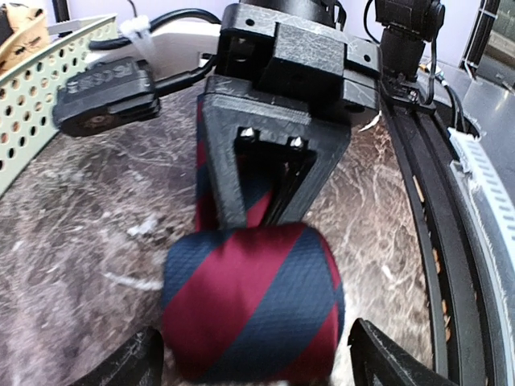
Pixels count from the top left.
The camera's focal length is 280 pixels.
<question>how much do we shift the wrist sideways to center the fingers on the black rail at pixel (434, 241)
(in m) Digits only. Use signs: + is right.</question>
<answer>+0.125</answer>
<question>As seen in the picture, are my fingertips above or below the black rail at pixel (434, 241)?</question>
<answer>below</answer>
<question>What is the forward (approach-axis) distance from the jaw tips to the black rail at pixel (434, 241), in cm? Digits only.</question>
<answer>7.1</answer>
